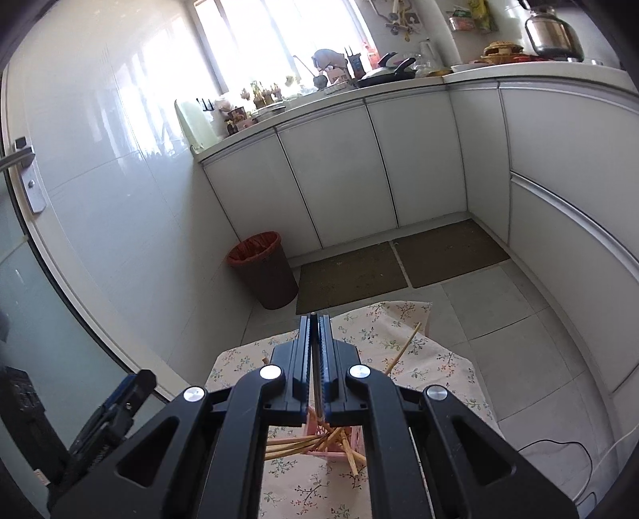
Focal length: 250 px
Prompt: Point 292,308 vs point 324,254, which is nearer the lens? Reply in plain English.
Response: Point 292,308 is nearer.

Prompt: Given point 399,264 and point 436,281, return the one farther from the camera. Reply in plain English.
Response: Point 399,264 lies farther out.

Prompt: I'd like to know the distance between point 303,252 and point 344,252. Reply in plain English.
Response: ~216 millimetres

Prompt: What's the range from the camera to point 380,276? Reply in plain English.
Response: Its depth is about 1062 millimetres.

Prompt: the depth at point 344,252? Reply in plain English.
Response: 1291 millimetres from the camera.

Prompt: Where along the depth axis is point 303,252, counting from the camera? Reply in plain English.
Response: Point 303,252 sits about 1285 millimetres away.

